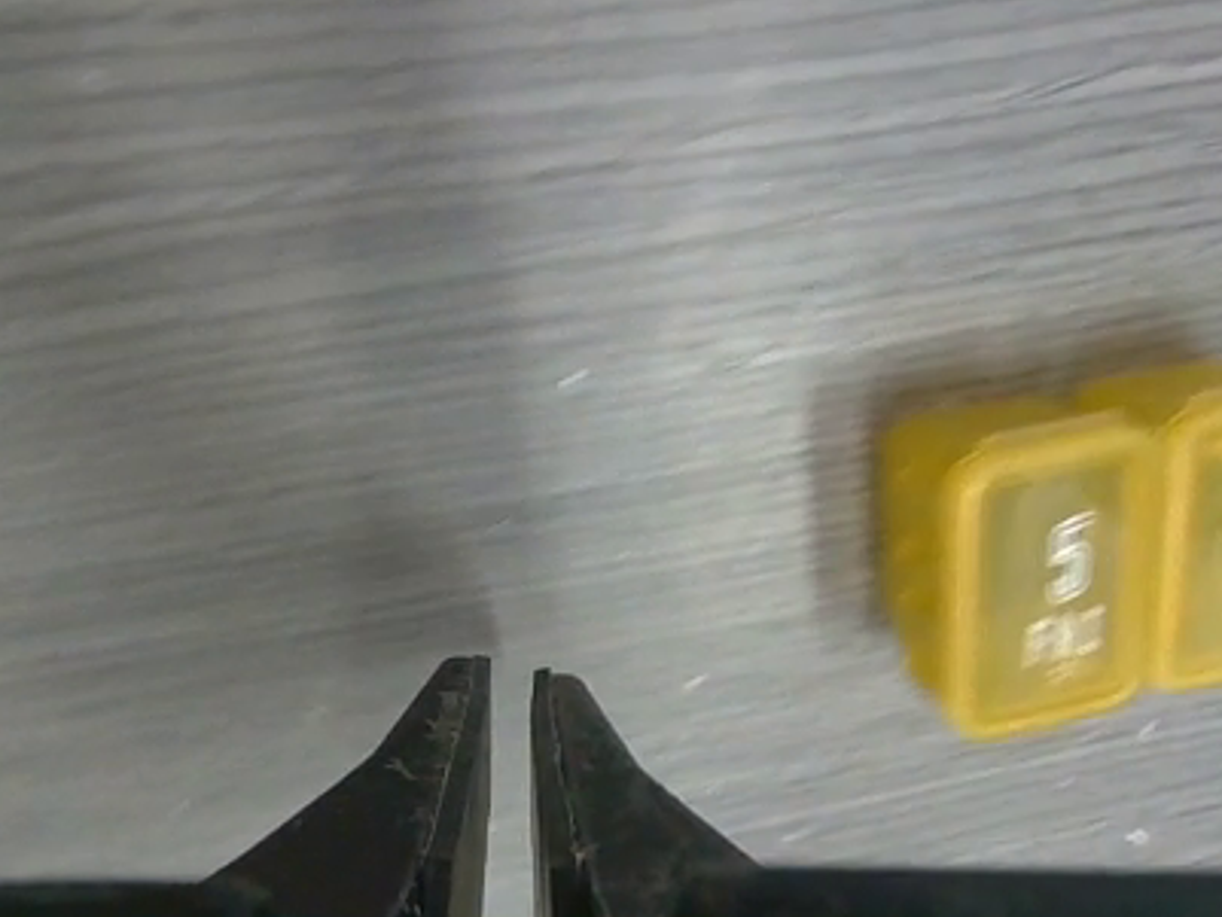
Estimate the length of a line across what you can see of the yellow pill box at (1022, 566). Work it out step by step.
Real size ~ 3.3 cm
Edge pixels: (882, 566), (1147, 566)
Size in pixels = 1147 - 882 = 265 px
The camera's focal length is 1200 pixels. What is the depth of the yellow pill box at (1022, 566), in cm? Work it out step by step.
Distance = focal length * real size / size in pixels = 1200 * 3.3 / 265 = 14.9 cm
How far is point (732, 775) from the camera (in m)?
0.18
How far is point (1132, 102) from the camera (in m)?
0.15
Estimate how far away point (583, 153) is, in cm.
14.2
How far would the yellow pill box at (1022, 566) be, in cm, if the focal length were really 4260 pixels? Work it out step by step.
Distance = focal length * real size / size in pixels = 4260 * 3.3 / 265 = 53.0 cm
